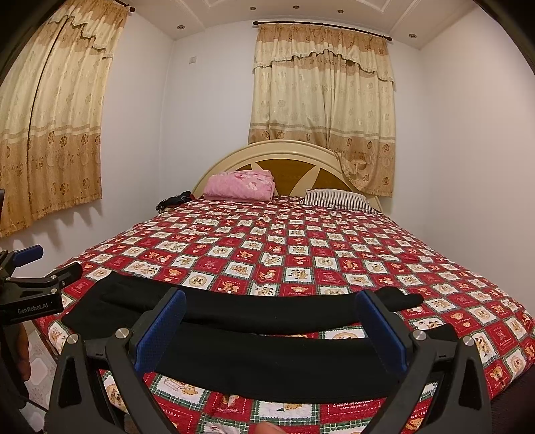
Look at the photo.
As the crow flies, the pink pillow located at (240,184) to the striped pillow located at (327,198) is 0.72 metres.
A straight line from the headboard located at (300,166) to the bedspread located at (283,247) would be 1.28 metres long.
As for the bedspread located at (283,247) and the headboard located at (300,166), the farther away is the headboard.
